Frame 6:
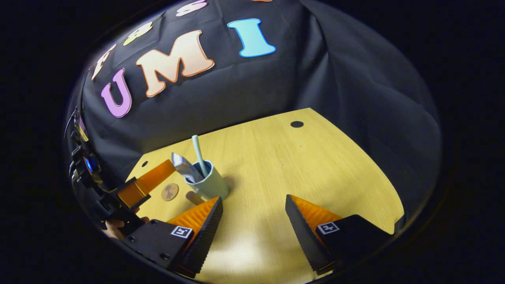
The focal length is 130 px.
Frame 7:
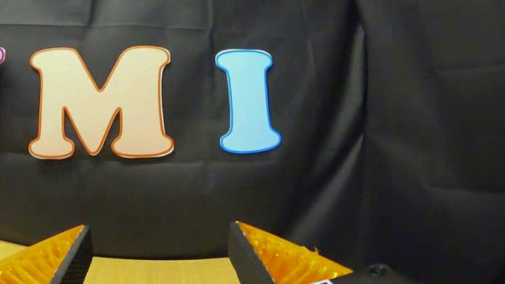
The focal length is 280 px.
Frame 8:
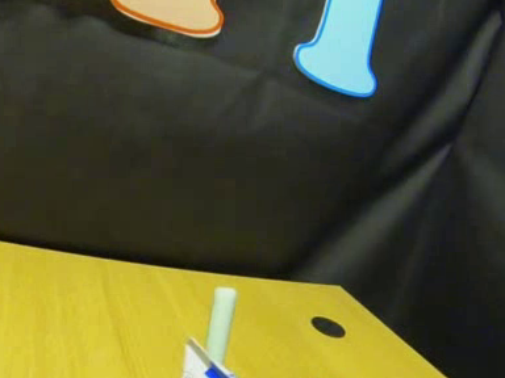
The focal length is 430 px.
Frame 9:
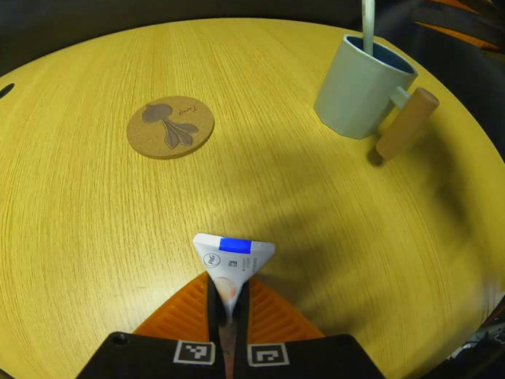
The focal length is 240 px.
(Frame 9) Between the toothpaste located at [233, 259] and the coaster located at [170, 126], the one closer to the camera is the toothpaste.
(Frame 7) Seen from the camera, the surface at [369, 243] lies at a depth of 0.82 metres.
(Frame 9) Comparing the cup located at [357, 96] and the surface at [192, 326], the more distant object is the cup located at [357, 96].
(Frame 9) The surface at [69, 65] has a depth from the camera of 0.25 metres.
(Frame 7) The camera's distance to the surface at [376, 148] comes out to 0.85 metres.
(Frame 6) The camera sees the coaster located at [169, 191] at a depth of 0.33 metres.
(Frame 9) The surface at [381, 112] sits 0.19 metres from the camera.
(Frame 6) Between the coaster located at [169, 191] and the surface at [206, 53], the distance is 0.65 metres.
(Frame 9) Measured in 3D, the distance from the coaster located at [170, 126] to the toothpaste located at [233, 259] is 0.15 metres.
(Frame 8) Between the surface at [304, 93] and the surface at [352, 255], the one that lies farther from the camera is the surface at [352, 255].
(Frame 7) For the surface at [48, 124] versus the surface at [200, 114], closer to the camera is the surface at [48, 124].
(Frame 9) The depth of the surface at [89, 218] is 0.15 metres.
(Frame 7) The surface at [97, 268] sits 0.54 metres from the camera.
